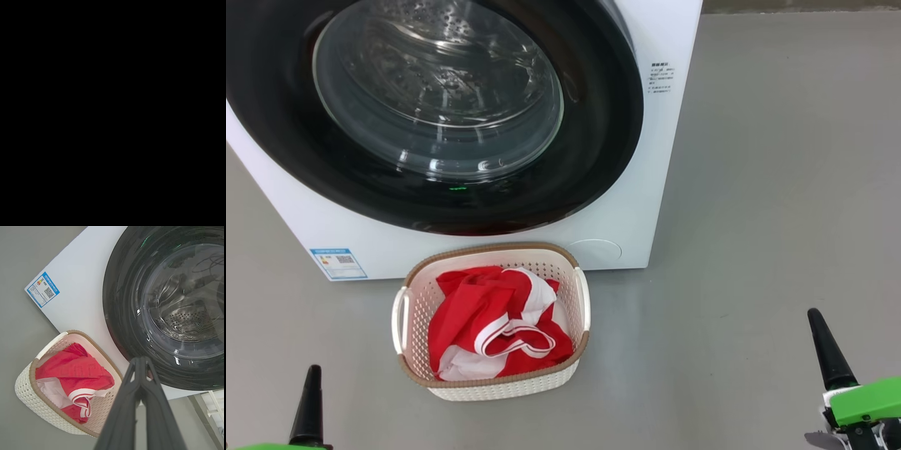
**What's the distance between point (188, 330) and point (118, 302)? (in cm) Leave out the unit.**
20.5

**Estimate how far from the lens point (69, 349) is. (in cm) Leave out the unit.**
47.0

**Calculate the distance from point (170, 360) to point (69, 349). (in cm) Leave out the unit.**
28.9

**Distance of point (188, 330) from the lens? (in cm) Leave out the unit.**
39.2

